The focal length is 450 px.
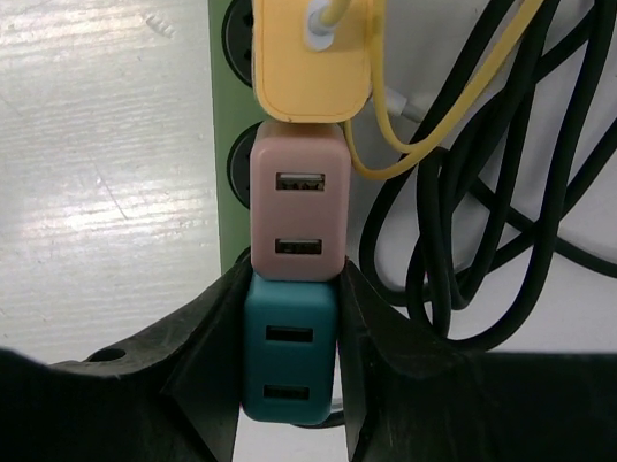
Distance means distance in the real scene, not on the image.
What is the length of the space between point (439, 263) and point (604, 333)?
13.0 cm

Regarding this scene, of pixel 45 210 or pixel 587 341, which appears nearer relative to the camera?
pixel 45 210

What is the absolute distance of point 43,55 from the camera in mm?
165

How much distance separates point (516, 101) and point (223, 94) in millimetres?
103

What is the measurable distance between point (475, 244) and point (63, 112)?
0.183 m

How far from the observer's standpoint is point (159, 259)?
20.0 cm

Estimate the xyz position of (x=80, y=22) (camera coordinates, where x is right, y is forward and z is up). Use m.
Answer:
(-0.084, 0.161, 0.076)

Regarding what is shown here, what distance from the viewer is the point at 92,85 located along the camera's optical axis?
0.559 ft

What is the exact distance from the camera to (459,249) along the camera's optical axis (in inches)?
8.17

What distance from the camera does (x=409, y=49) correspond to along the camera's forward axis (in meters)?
0.174

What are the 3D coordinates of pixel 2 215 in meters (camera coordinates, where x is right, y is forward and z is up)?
(-0.128, 0.188, 0.007)

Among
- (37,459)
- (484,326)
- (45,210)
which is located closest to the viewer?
(37,459)

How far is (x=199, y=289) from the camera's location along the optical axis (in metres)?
0.207

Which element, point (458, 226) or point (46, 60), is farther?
point (458, 226)

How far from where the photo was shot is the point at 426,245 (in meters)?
0.166

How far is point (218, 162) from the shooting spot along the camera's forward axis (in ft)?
0.533

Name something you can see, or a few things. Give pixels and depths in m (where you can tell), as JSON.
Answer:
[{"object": "teal plug", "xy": [289, 349], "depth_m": 0.078}, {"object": "pink plug", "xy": [299, 215], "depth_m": 0.117}, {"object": "green power strip", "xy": [228, 79], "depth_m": 0.149}, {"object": "yellow cable", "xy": [391, 137]}, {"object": "yellow plug", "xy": [306, 47], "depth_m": 0.102}]
